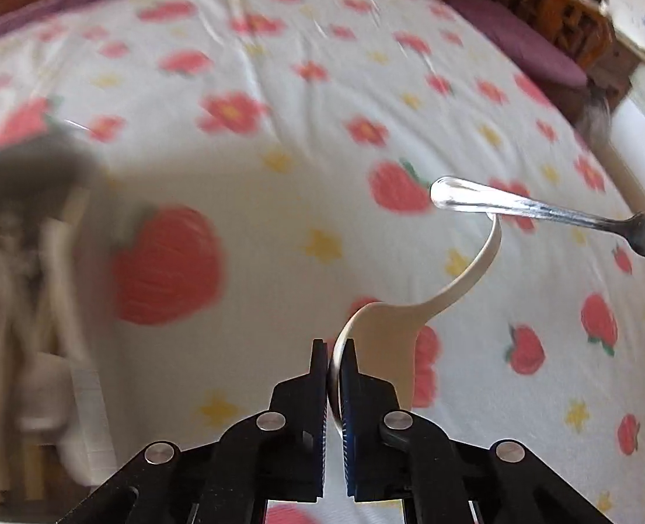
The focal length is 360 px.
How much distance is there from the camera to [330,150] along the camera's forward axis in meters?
0.259

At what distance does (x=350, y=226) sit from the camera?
0.228 m

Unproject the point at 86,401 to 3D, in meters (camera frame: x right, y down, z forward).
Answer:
(-0.113, 0.066, 0.135)

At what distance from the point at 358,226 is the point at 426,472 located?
7.15 inches

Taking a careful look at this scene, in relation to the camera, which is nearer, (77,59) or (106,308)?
(106,308)

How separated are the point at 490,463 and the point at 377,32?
0.466m

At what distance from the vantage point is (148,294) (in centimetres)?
18.3

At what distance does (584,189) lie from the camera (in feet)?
1.014

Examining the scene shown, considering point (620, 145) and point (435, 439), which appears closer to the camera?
point (435, 439)

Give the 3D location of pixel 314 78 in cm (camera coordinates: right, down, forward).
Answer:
(-0.9, -17.1, 30.5)

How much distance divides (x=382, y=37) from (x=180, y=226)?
13.70 inches

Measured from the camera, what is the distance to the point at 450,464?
0.060 meters

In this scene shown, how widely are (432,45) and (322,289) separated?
1.275ft

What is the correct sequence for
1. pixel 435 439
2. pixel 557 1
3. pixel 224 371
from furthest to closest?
pixel 557 1
pixel 224 371
pixel 435 439

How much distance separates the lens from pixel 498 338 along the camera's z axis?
0.206 m

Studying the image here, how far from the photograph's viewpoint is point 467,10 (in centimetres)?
78.7

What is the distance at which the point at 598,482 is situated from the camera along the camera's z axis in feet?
0.529

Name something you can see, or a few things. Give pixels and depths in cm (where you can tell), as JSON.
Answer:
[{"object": "cream plastic spoon", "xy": [477, 269]}, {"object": "steel fork", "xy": [537, 210]}, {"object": "strawberry tablecloth", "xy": [275, 126], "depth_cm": 26.3}]
